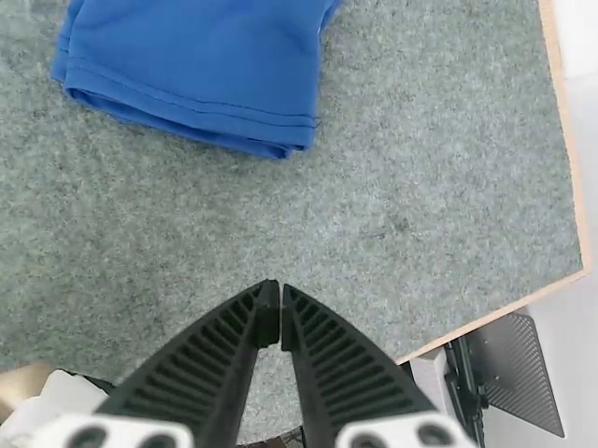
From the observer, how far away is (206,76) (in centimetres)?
24.3

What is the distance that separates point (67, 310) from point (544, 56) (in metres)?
0.419

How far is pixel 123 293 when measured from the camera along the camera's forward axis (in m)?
0.254

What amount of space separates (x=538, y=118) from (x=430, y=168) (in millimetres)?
124

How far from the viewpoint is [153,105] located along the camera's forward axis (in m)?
0.233

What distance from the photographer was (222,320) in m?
0.112

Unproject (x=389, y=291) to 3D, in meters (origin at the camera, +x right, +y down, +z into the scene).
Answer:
(0.071, 0.055, 0.325)

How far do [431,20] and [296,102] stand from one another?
15.2 cm

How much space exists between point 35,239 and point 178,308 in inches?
3.49

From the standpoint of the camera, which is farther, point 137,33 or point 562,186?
point 562,186

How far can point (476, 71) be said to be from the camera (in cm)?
34.8

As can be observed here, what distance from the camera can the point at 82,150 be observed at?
9.64 inches

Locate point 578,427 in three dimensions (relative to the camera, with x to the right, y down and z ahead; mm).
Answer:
(497, 363, 740)

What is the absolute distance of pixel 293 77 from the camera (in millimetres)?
256

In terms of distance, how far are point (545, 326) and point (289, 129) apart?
712 millimetres

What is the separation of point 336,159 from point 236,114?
0.088 metres

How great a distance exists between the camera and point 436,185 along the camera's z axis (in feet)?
1.109

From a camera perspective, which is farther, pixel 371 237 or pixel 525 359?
pixel 525 359

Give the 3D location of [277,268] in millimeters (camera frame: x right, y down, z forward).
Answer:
(-13, 33, 290)

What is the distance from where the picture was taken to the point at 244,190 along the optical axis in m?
0.281

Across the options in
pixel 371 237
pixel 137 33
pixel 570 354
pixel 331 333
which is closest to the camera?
pixel 331 333

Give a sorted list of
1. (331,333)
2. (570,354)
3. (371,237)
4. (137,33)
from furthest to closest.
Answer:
1. (570,354)
2. (371,237)
3. (137,33)
4. (331,333)

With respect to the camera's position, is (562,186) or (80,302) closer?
(80,302)
